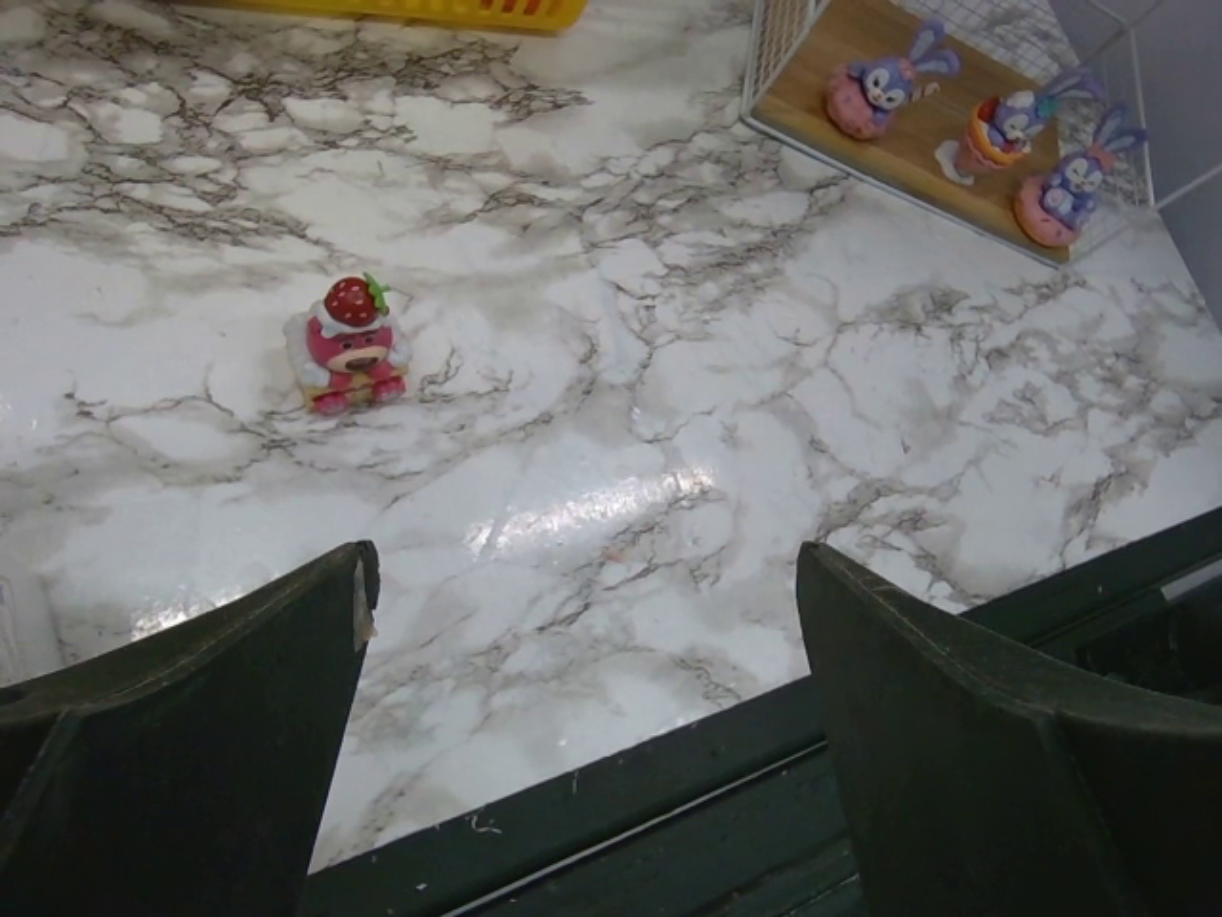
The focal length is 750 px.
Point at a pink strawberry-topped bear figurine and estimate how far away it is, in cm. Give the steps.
Pixel: (350, 354)
Endpoints: (295, 368), (397, 327)
Apparent size = sqrt((397 - 295)**2 + (368 - 327)**2) = 110 px
Real size ~ 4.8 cm
Distance = focal length * real size / apparent size = 750 * 4.8 / 110 = 32.7 cm
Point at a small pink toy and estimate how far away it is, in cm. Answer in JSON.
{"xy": [867, 90], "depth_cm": 50.9}
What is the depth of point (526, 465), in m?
0.387
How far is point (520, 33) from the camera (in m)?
0.475
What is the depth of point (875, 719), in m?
0.105
